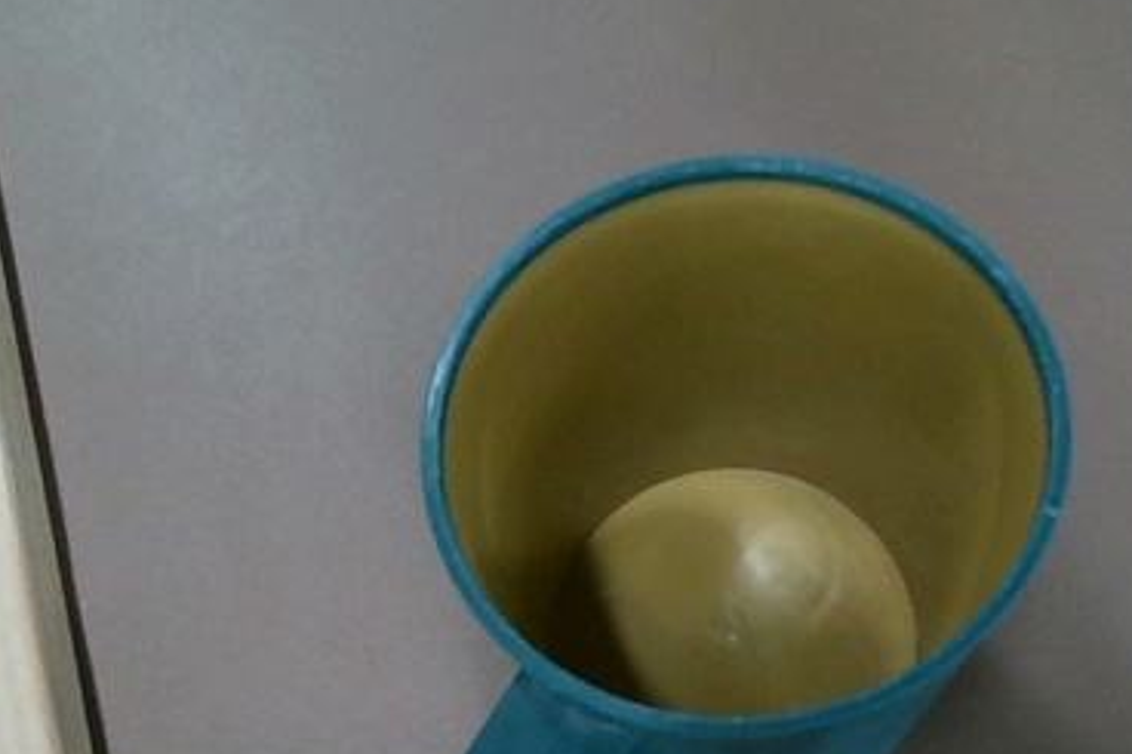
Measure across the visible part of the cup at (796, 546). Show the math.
Real span ≈ 7.3 cm
Endpoints: (442, 552), (1045, 542)
Span in the image = √((1045 - 442)² + (552 - 542)²) = 603 px
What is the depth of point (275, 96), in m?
0.310
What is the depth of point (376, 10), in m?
0.318
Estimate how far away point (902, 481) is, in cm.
22.0
